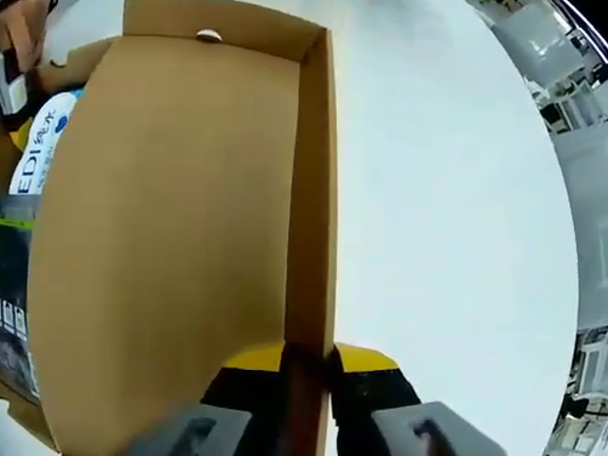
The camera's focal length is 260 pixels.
camera to the raised lid at column 172, row 262 distance pls
Answer in a sentence. The depth of the raised lid at column 172, row 262 is 12.7 centimetres.
depth from camera for pixel column 430, row 200
Tell me briefly. Pixel column 430, row 200 is at a depth of 22.9 centimetres.
which of pixel column 349, row 127 and pixel column 242, row 47 does the camera see from farther away
Answer in a sentence. In terms of distance to the camera, between pixel column 349, row 127 and pixel column 242, row 47 the larger belongs to pixel column 349, row 127.
Give me the range from the camera to pixel column 307, row 268. Answer in a sentence. The range from the camera to pixel column 307, row 268 is 12.9 centimetres.
Find the distance between pixel column 149, row 363 and the camera. Answer in a sentence. The camera sees pixel column 149, row 363 at a depth of 11.0 centimetres.
